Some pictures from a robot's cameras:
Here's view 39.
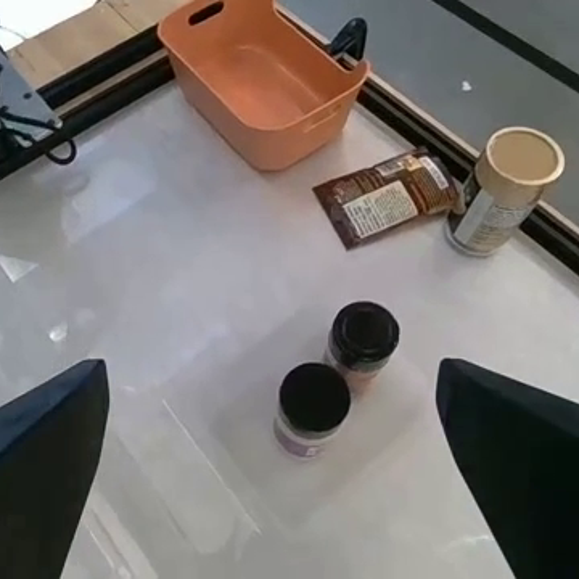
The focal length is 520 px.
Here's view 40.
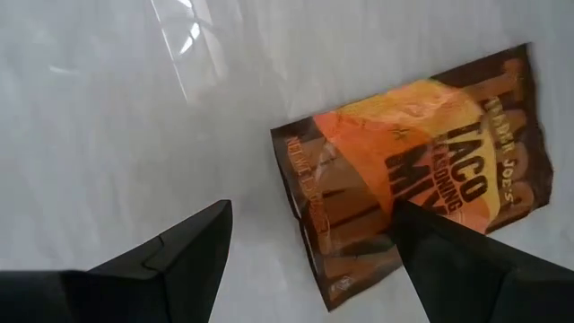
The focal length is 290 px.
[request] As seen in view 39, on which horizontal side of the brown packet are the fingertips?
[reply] Left.
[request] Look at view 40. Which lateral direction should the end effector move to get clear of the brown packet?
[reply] Left.
